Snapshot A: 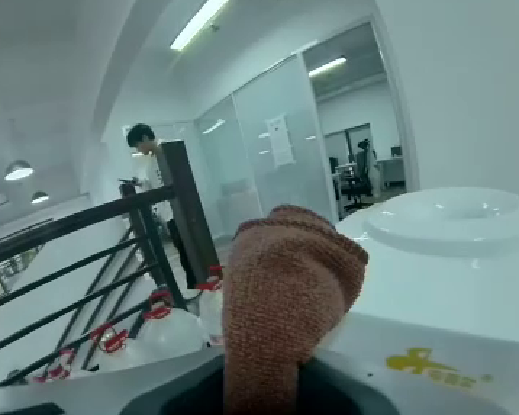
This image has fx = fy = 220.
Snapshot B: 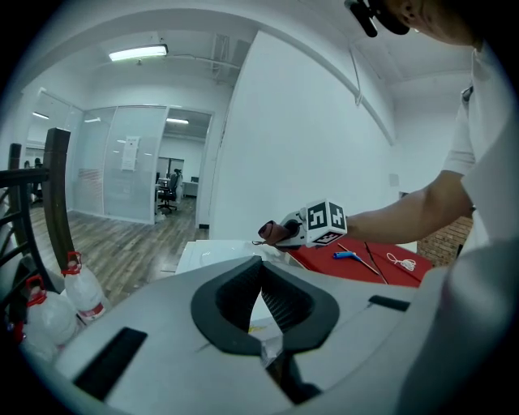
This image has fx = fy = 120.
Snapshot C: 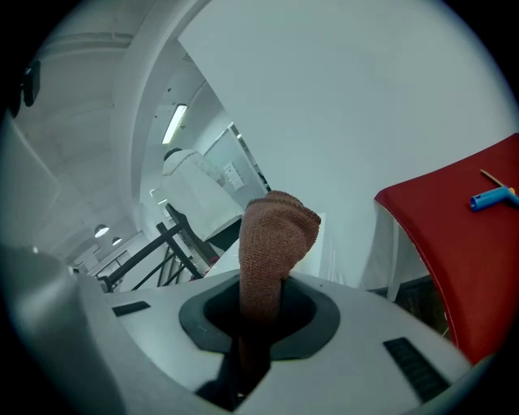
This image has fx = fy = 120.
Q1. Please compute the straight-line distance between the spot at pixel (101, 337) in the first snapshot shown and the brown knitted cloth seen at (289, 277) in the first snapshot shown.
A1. I'd say 106.5 cm.

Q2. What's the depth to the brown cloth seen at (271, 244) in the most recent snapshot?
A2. About 7.2 cm.

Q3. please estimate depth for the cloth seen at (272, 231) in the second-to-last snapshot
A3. Around 32.0 cm.

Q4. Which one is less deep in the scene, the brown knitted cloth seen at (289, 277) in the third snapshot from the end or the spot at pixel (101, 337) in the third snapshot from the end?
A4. The brown knitted cloth seen at (289, 277) in the third snapshot from the end sits closer.

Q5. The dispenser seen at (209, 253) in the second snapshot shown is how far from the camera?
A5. 28.3 cm.

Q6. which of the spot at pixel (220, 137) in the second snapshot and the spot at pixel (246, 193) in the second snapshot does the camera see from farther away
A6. That would be the spot at pixel (220, 137) in the second snapshot.

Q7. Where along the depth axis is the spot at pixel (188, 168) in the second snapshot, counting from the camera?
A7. The spot at pixel (188, 168) in the second snapshot sits about 484.3 cm away.

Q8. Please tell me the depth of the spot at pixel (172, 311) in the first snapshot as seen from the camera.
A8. It's about 91.4 cm away.

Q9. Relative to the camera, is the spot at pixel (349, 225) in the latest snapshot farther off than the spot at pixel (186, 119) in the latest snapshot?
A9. No

